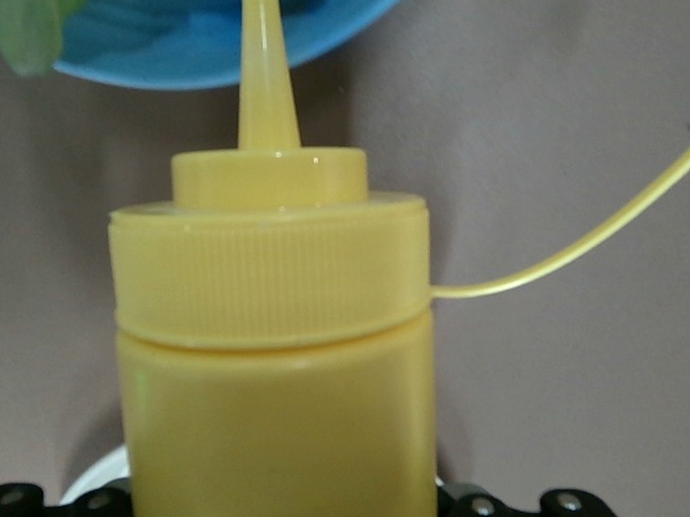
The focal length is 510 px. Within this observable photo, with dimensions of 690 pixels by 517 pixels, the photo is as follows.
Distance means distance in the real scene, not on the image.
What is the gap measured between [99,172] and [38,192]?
24 mm

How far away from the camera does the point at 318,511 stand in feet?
0.264

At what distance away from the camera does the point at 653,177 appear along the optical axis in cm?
19.2

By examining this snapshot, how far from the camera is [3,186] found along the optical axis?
0.182 m

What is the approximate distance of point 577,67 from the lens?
0.175 metres

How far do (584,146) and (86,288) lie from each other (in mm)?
198

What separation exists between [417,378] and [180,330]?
0.044m

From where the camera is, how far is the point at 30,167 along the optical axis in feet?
0.591

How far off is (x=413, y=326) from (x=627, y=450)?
21.7 cm

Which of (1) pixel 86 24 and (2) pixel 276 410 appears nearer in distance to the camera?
(2) pixel 276 410

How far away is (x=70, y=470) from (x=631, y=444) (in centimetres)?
26.9

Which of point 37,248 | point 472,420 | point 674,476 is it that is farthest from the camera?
point 674,476

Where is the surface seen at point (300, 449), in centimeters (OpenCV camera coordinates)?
(-0.7, 2.9, 7.6)

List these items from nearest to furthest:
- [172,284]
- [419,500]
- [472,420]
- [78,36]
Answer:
1. [172,284]
2. [419,500]
3. [78,36]
4. [472,420]

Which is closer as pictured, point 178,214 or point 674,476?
point 178,214

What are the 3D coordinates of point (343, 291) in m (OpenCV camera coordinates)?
(0.000, 0.005, 0.074)

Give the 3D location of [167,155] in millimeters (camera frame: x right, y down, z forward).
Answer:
(-63, -37, 181)

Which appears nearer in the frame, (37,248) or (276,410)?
(276,410)

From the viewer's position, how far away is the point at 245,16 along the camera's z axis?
0.391 feet

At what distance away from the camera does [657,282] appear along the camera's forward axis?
0.210 meters

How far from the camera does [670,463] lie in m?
0.253

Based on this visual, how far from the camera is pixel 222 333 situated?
7.2 cm

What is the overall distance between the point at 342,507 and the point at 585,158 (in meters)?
0.159
